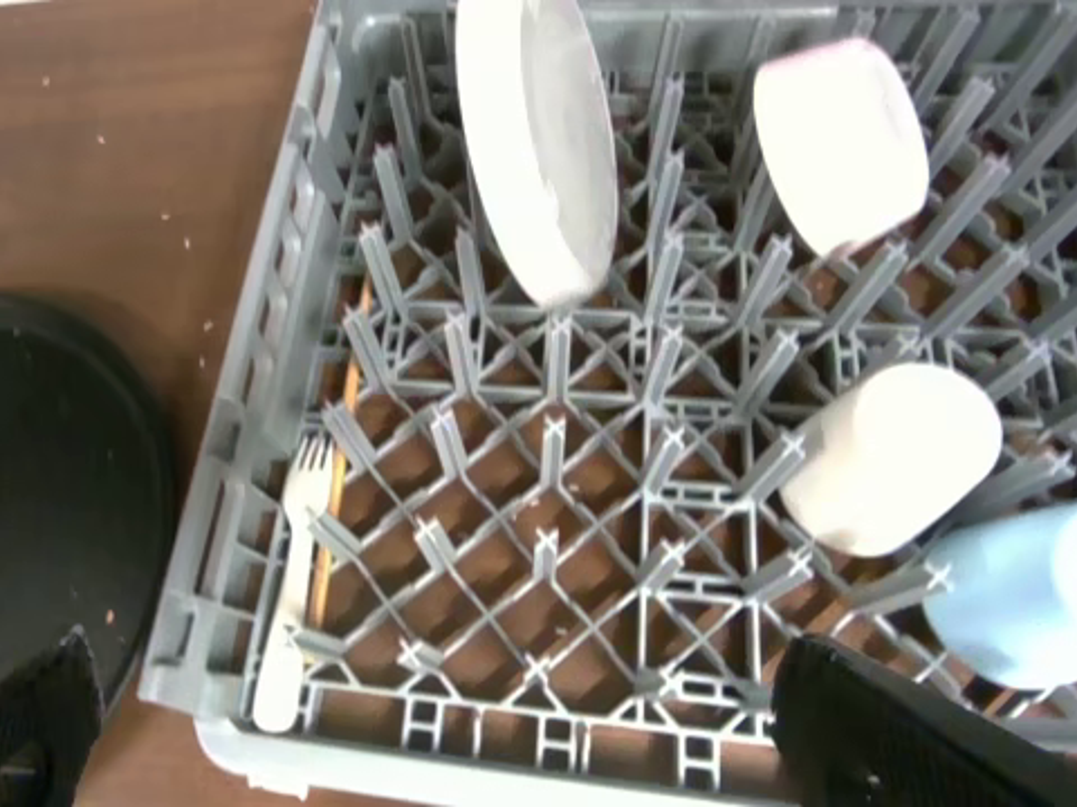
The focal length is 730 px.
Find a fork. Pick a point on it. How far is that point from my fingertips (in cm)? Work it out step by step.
Where the fingertips would meet: at (436, 669), depth ≈ 9.5 cm
Fork: at (313, 469), depth ≈ 41.6 cm
Forward = object depth - fingertip depth = 41.6 - 9.5 = 32.1 cm
Right of the fingertips ≈ -7.1 cm
Down from the fingertips ≈ 0.4 cm
Distance = sqrt(forward^2 + right^2 + down^2) = sqrt(32.1^2 + (-7.1)^2 + 0.4^2) = 32.9 cm
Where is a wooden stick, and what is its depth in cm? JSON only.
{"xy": [351, 373], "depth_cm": 43.9}
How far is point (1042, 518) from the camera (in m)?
0.297
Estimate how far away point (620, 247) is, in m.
0.474
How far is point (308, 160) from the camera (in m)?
0.438
